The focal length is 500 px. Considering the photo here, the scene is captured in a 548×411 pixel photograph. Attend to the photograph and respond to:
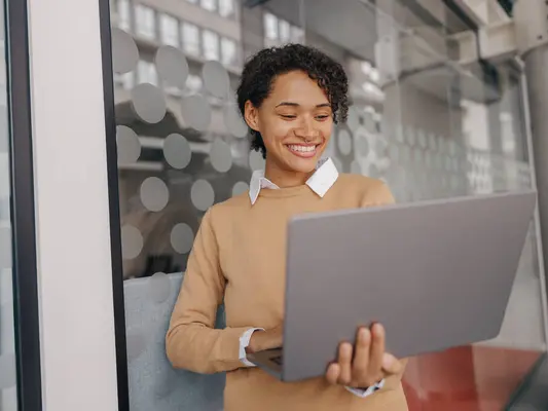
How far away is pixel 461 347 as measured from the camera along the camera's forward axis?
2813 millimetres

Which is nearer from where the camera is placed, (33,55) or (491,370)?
(33,55)

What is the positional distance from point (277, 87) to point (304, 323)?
53 centimetres

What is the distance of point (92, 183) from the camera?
1069 mm

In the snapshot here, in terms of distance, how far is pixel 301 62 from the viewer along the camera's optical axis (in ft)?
3.48

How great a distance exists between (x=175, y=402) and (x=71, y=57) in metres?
0.83

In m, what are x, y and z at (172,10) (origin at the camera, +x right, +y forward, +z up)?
(-0.27, 1.32, 0.51)

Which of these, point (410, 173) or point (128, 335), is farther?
point (410, 173)

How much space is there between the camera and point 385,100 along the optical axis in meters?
2.27

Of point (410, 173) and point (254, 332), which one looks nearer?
point (254, 332)

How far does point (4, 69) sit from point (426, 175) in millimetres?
2020

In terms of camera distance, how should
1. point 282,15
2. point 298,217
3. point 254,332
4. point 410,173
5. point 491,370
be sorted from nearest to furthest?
point 298,217 → point 254,332 → point 282,15 → point 410,173 → point 491,370

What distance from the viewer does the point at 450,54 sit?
9.82 feet

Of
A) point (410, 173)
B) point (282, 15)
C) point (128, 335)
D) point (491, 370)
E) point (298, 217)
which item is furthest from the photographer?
point (491, 370)

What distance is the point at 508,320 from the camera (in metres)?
3.43

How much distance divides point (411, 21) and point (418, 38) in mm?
101

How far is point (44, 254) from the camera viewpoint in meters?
0.99

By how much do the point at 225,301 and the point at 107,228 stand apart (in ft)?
1.00

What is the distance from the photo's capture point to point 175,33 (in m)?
1.32

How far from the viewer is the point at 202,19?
55.6 inches

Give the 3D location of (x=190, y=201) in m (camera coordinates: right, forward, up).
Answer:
(-0.22, 1.32, 0.01)

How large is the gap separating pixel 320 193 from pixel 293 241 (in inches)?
14.1

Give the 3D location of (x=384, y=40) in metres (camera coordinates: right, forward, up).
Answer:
(0.51, 2.33, 0.77)
